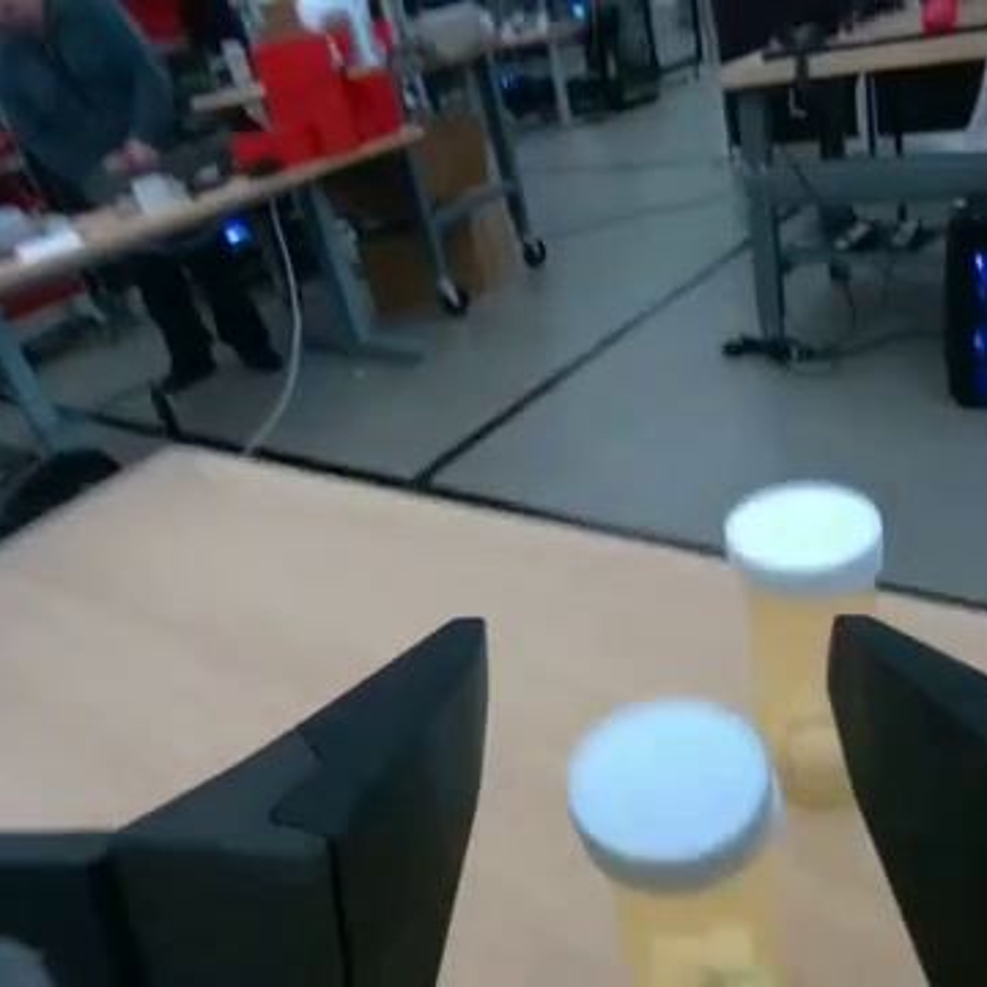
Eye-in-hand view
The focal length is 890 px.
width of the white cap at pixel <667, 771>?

26 mm

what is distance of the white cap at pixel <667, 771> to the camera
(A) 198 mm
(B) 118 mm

(B)

